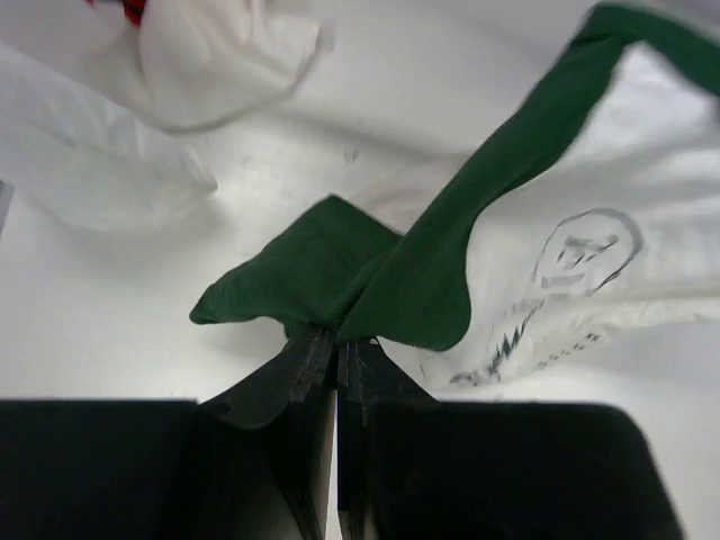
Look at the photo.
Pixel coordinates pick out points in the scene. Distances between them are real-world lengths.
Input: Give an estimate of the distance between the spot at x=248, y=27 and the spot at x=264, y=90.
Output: 5.3 cm.
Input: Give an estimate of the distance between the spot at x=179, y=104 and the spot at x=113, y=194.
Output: 14.7 cm.
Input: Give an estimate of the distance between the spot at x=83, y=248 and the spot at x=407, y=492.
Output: 44.4 cm.
